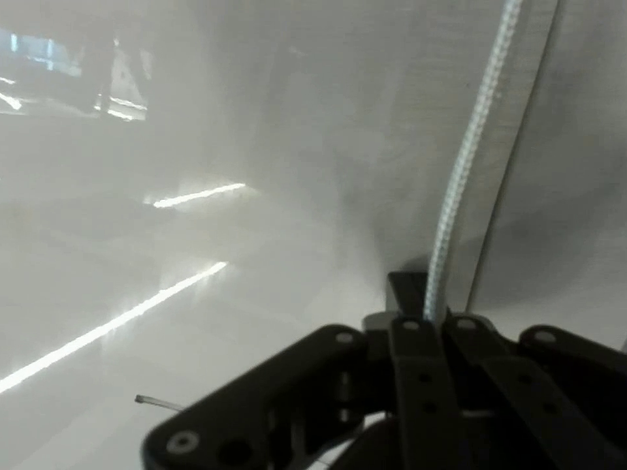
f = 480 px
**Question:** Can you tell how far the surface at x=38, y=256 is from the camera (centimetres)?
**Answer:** 22.6 centimetres from the camera.

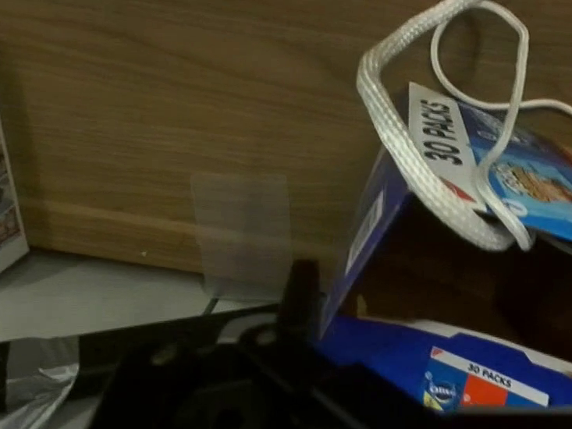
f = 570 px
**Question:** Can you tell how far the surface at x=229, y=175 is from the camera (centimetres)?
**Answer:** 55.2 centimetres from the camera.

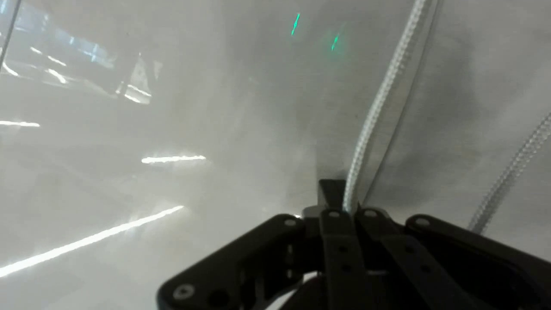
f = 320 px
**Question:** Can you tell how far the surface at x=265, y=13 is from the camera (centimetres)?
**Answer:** 18.5 centimetres from the camera.

